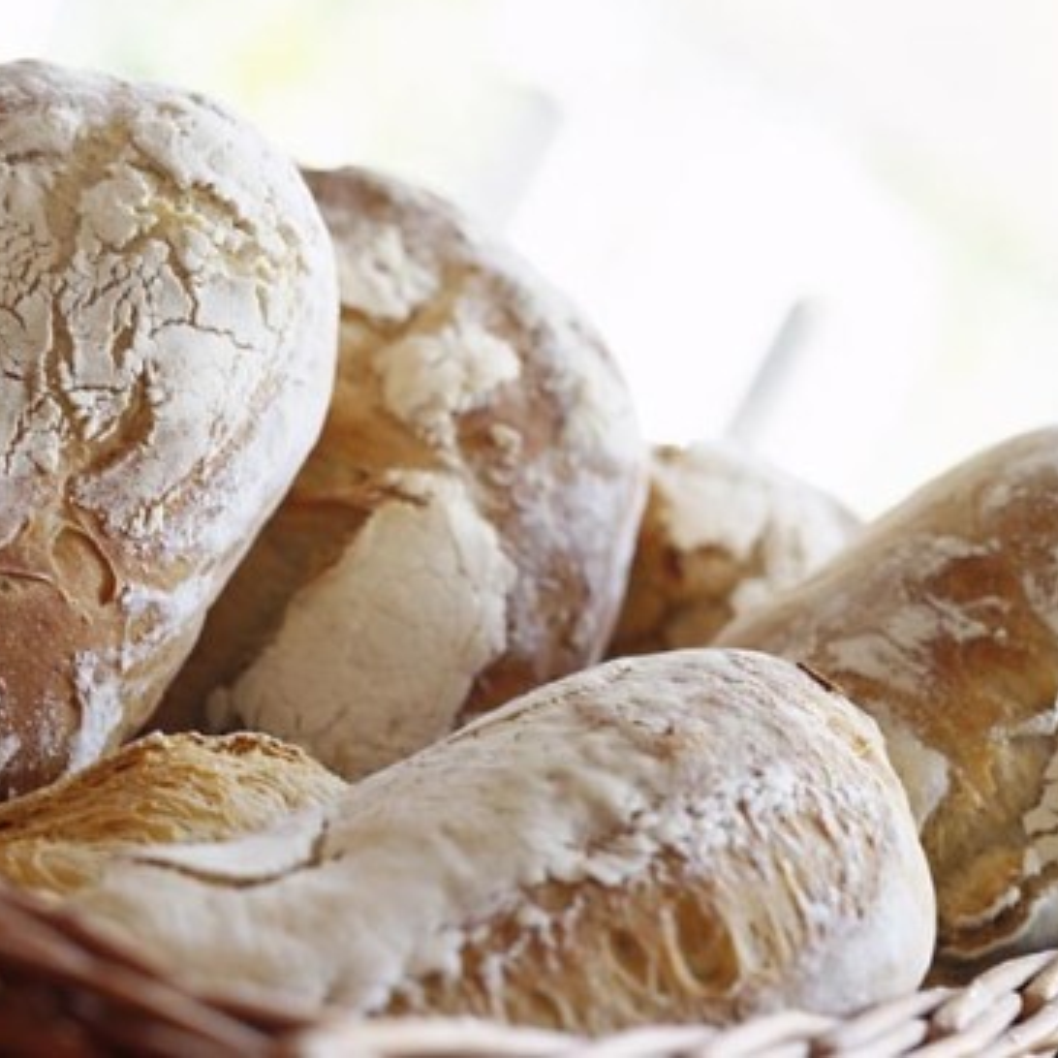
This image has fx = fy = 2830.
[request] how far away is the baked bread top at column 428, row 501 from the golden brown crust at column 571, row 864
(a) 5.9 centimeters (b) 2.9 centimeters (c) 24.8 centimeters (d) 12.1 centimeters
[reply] (c) 24.8 centimeters
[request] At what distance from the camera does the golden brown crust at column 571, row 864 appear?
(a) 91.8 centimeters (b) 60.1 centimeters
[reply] (b) 60.1 centimeters
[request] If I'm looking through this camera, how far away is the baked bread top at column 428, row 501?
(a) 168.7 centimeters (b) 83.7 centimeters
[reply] (b) 83.7 centimeters
